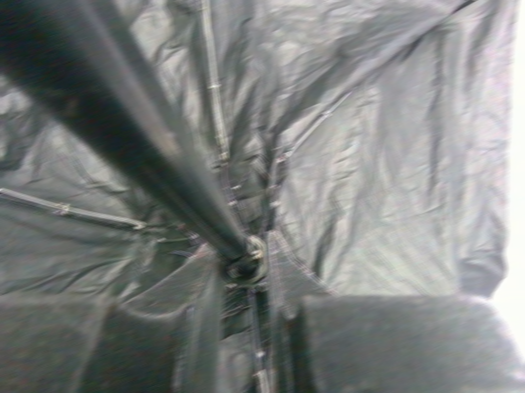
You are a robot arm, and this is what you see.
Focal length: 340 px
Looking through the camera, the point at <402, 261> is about 34 cm away.
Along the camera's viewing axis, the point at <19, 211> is 24 cm out.
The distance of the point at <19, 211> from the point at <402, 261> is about 34 cm.
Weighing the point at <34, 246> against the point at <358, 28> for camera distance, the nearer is the point at <34, 246>.
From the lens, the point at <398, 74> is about 39 cm away.
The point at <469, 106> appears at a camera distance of 40 cm.
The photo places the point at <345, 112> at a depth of 35 cm.
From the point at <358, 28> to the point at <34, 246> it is 36 cm.
